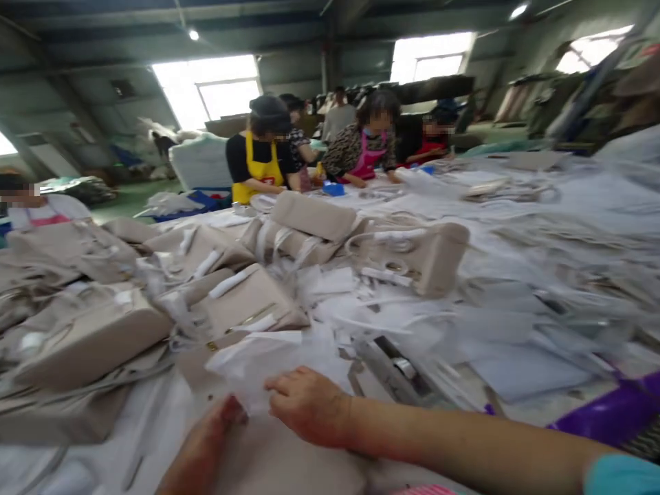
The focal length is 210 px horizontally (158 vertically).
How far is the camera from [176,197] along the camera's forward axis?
7.104 feet

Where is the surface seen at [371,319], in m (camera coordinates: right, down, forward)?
(0.101, 0.250, 0.593)

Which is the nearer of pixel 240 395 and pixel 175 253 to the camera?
pixel 240 395

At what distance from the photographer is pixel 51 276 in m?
0.594

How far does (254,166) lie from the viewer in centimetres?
125.8

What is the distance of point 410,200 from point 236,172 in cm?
104.9

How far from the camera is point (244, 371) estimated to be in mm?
327

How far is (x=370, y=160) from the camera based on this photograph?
1626 mm

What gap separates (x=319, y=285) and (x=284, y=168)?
45.54 inches

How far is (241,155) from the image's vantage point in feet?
3.924

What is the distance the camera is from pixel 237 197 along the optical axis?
1.445 m

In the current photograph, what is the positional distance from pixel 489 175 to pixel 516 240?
1018mm

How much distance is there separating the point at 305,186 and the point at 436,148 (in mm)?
1310

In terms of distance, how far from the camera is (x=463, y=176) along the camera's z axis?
65.98 inches

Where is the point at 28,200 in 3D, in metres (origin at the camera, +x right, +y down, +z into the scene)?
(-2.202, -0.468, 1.144)

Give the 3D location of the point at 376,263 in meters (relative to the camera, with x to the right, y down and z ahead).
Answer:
(0.128, 0.063, 0.678)

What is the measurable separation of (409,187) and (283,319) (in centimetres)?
136.2

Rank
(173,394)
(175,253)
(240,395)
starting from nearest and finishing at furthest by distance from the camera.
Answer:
1. (240,395)
2. (173,394)
3. (175,253)

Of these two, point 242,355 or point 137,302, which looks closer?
point 242,355

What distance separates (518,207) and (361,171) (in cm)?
97.9

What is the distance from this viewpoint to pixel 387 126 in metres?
1.387

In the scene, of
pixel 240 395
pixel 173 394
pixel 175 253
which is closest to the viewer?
pixel 240 395
